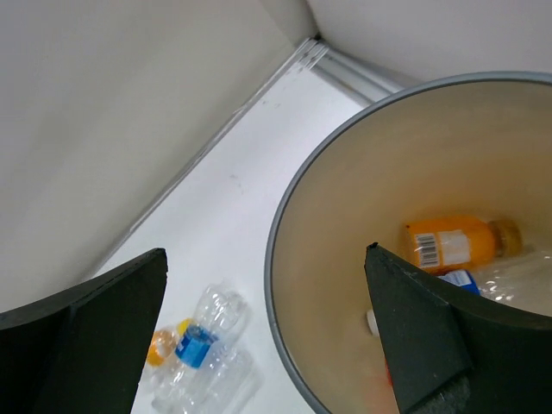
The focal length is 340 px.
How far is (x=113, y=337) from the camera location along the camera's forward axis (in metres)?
0.100

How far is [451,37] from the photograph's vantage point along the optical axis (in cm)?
41.3

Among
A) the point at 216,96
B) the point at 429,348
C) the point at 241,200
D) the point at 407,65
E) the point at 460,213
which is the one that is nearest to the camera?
the point at 429,348

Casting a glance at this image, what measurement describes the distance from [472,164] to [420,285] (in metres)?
0.230

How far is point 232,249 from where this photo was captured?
0.619m

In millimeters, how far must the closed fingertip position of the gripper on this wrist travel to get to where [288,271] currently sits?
118

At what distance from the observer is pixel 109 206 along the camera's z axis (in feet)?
2.643

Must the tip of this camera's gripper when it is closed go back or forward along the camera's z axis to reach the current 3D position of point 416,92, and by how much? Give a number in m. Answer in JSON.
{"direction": "forward", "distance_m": 0.089}

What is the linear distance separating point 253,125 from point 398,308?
2.144 feet

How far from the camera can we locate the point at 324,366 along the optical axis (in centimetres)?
24.8

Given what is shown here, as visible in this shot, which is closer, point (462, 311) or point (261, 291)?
point (462, 311)

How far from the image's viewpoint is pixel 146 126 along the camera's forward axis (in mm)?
723

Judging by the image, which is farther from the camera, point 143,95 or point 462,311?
point 143,95

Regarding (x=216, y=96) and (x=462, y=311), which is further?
(x=216, y=96)

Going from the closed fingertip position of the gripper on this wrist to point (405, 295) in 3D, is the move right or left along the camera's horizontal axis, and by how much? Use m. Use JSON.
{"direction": "right", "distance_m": 0.044}

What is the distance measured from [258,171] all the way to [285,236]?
0.409 m

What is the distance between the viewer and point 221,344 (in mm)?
550

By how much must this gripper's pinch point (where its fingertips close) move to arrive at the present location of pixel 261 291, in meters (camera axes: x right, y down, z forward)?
(-0.020, 0.112, 0.400)

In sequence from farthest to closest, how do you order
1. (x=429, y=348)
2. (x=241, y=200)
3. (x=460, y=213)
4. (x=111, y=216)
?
1. (x=111, y=216)
2. (x=241, y=200)
3. (x=460, y=213)
4. (x=429, y=348)

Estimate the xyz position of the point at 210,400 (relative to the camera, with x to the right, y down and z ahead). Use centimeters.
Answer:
(-10.5, 29.6, 52.4)

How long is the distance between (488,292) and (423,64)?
0.344 metres

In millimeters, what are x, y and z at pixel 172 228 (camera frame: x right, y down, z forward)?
(-226, 42, 737)

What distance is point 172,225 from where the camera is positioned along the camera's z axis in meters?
0.743

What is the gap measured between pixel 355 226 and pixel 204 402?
0.396 metres

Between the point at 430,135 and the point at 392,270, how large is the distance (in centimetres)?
18.8

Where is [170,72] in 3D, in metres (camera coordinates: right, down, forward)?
(-0.214, -0.274, 0.675)

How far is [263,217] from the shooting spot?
23.92 inches
